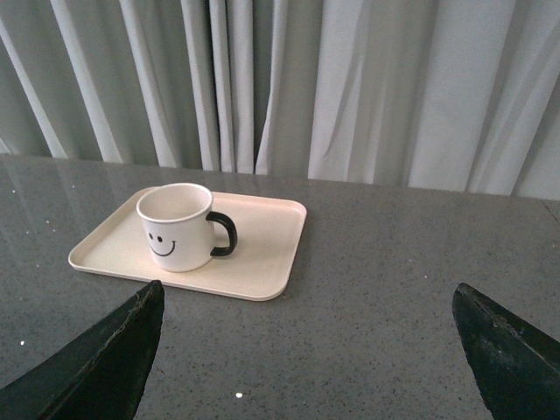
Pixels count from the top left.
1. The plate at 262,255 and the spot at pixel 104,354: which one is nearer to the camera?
Going with the spot at pixel 104,354.
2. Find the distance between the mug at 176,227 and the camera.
Roughly 40.2 cm.
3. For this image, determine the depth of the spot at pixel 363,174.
About 65.6 cm.
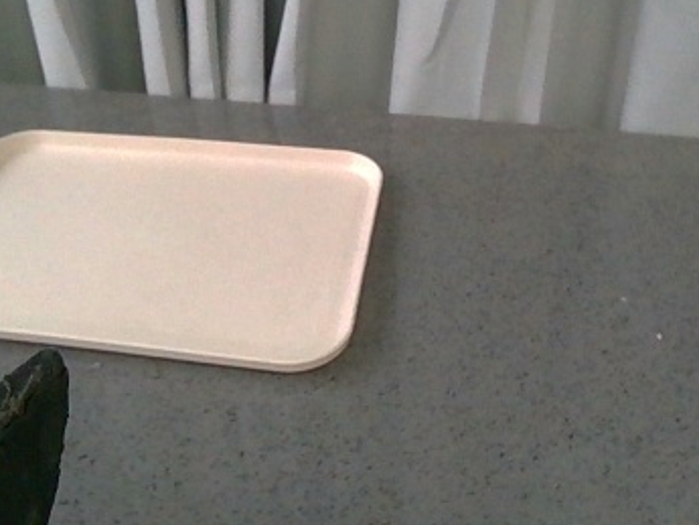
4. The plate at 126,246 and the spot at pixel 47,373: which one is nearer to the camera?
Going with the spot at pixel 47,373.
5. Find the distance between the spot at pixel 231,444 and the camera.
Roughly 39.7 cm.
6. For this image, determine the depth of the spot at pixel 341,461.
About 38.9 cm.
